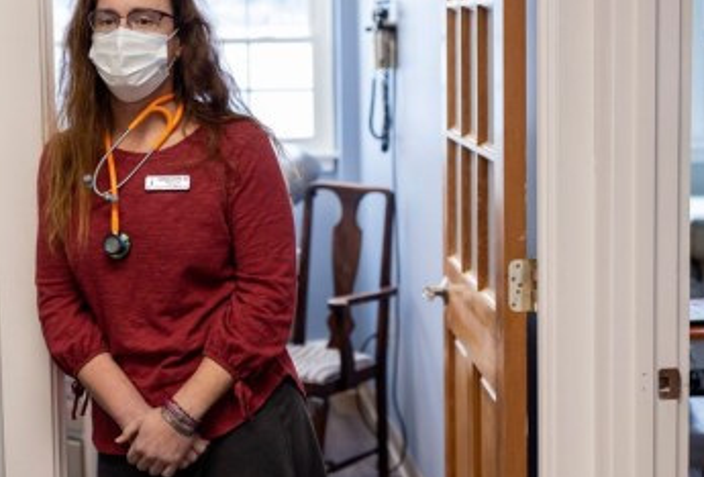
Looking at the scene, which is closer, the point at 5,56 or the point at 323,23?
the point at 5,56

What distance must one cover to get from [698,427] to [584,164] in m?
1.16

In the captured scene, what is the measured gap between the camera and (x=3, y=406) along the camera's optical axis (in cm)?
232

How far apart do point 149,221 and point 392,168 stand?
2.98 meters

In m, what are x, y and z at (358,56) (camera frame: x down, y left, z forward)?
(-0.81, -0.03, 5.93)

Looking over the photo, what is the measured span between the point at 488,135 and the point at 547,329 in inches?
17.5

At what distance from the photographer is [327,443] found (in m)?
5.07

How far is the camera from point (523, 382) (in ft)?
8.34

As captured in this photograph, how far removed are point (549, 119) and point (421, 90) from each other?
1.95 m

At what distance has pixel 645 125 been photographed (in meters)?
2.35

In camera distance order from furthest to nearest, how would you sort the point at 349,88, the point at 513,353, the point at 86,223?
the point at 349,88, the point at 513,353, the point at 86,223

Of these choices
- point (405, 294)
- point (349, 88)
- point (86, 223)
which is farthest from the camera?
point (349, 88)

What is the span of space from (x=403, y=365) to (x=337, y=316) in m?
0.39

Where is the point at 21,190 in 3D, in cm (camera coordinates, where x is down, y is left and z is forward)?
(-8, 57, 228)

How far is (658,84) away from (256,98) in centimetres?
402

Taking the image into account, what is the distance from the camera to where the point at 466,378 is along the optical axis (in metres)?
2.99

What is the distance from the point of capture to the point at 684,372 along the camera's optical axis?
2422mm

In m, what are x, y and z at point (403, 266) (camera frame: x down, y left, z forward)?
(0.10, -0.18, 4.77)

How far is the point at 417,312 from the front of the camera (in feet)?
14.7

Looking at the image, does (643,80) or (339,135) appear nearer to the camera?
(643,80)

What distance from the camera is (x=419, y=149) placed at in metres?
4.40

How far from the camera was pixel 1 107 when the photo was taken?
2.26 m

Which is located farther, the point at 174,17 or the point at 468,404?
the point at 468,404
